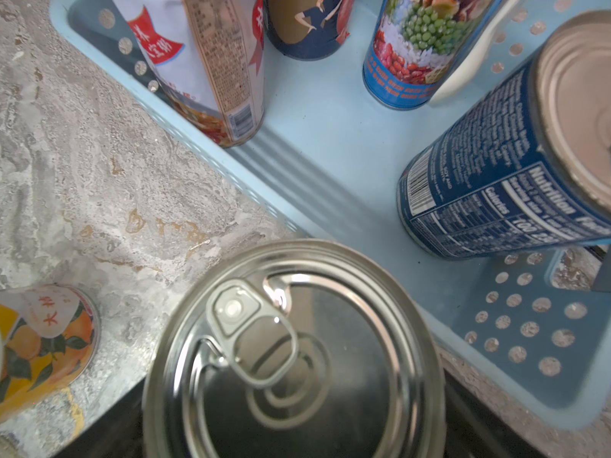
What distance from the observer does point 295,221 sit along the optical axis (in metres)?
0.111

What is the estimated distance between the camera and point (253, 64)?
5.67 inches

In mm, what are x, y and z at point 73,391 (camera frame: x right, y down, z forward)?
(-151, 99, 165)

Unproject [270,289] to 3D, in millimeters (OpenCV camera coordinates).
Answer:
(-10, 16, 72)

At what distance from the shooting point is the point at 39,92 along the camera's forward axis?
196mm

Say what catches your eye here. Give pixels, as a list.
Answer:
- pull-tab can (289, 341)

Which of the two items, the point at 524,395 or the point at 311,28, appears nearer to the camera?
the point at 524,395

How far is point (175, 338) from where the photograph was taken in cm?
6.6

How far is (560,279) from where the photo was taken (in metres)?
0.207

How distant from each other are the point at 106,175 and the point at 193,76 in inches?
4.73

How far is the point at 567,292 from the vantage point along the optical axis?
137 mm

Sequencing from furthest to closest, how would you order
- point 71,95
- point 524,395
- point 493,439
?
point 71,95, point 524,395, point 493,439

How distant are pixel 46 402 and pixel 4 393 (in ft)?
0.231

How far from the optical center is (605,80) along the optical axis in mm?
103

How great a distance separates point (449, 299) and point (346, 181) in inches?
4.47

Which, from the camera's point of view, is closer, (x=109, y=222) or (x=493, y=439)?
(x=493, y=439)

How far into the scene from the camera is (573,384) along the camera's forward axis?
11.2cm

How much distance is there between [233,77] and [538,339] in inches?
8.09
